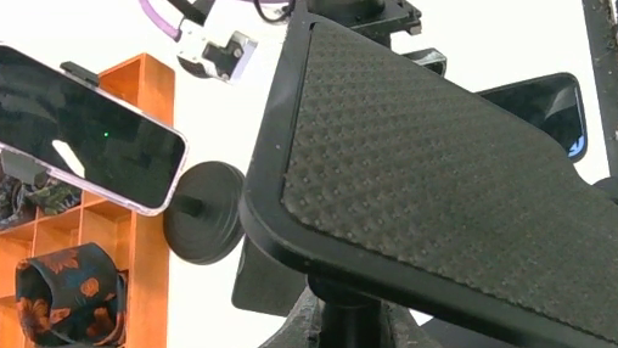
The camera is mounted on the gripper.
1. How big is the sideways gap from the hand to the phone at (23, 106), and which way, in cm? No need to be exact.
left 23
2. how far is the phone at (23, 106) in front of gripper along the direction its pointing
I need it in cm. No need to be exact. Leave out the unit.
21
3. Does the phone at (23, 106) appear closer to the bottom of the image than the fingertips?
no
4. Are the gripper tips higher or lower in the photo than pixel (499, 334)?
higher
